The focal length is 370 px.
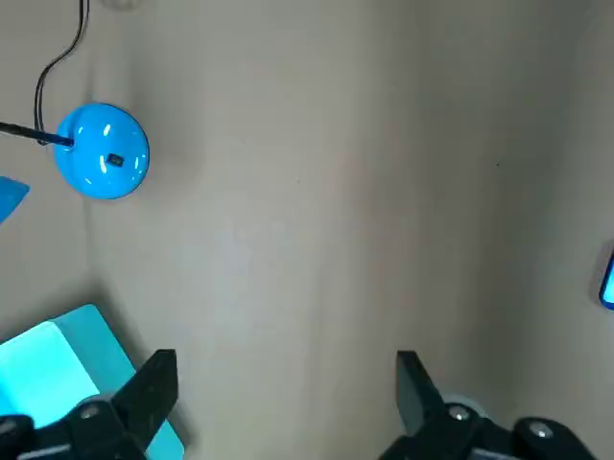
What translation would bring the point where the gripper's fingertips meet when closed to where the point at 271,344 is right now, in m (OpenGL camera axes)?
(-0.053, -0.128, -0.450)

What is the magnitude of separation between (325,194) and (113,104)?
0.346 meters

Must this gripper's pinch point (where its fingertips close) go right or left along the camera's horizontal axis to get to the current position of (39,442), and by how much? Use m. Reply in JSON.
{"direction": "left", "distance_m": 0.060}

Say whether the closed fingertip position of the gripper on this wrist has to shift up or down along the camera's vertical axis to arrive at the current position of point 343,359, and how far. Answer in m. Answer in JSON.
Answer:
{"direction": "down", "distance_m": 0.153}

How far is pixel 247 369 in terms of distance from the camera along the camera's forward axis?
615mm

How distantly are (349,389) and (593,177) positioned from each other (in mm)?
500

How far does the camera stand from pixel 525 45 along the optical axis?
0.527 metres

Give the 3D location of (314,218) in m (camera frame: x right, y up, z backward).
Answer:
(0.009, 0.027, -0.573)

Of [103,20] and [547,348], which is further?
[547,348]

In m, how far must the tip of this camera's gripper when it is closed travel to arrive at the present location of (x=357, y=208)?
0.431

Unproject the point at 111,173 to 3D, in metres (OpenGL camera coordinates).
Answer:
(-0.293, 0.092, -0.551)

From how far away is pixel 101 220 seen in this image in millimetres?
582

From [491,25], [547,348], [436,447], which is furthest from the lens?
[547,348]

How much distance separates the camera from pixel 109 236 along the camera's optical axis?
58.5cm

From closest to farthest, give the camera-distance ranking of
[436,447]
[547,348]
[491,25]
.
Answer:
[436,447]
[491,25]
[547,348]

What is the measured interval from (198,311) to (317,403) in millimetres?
250

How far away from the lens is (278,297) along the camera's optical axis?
23.36 inches

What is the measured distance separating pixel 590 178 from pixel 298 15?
49.4 centimetres

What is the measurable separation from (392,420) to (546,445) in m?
0.605

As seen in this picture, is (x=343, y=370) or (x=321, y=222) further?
(x=343, y=370)

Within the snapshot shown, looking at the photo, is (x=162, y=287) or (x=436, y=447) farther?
(x=162, y=287)

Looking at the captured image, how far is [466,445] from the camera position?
8.4 cm

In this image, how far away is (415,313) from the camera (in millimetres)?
592

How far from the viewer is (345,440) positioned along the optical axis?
630mm

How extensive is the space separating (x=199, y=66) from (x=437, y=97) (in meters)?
0.352

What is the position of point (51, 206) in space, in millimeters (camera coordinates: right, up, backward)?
(-404, 45, -580)

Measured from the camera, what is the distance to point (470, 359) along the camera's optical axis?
23.71 inches
